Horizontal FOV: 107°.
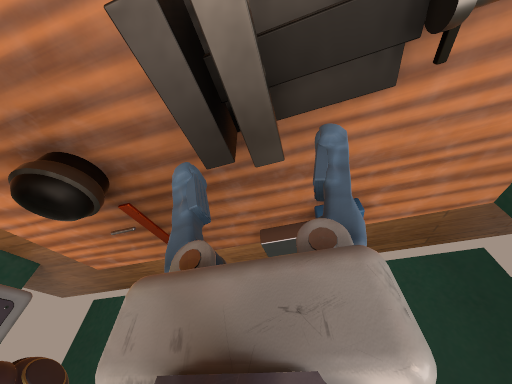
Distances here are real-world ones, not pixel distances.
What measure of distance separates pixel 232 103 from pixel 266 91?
30 mm

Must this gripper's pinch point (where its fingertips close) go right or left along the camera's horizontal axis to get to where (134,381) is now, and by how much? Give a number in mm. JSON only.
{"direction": "left", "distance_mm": 26}

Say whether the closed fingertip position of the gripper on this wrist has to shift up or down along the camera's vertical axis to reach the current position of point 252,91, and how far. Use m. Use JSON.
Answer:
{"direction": "up", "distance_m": 0.062}

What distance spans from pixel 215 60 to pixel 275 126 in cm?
7.2

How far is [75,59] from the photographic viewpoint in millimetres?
233

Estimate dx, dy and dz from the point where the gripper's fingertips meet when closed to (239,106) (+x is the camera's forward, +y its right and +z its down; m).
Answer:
(0.045, -0.014, -0.053)

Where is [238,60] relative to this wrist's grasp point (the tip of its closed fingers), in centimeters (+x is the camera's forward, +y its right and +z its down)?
(2.0, -1.3, -7.6)

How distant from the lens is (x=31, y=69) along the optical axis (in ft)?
0.786

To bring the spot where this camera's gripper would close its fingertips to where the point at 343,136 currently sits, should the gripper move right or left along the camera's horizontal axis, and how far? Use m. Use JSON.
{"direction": "right", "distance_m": 0.044}

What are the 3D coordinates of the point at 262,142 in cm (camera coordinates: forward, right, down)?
(19.3, 0.7, -5.0)

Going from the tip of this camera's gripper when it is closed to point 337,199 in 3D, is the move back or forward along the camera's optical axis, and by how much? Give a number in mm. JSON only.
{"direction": "back", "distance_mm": 46}

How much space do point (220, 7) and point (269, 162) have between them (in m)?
0.129

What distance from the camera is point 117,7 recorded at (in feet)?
0.446

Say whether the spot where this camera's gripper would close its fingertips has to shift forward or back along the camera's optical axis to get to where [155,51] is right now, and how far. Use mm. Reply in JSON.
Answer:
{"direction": "forward", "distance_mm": 34}

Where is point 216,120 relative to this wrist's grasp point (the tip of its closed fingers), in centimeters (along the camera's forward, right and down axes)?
(8.1, -4.2, -5.4)

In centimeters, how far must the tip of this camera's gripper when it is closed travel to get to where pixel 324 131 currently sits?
4.4

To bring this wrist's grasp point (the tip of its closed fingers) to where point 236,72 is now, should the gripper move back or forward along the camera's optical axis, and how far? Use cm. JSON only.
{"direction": "forward", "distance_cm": 2.6}

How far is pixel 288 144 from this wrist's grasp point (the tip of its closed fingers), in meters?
0.223

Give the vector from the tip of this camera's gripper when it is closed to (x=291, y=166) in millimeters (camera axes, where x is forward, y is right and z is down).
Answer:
(243, 68, -27)

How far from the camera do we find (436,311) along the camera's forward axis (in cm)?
220.9
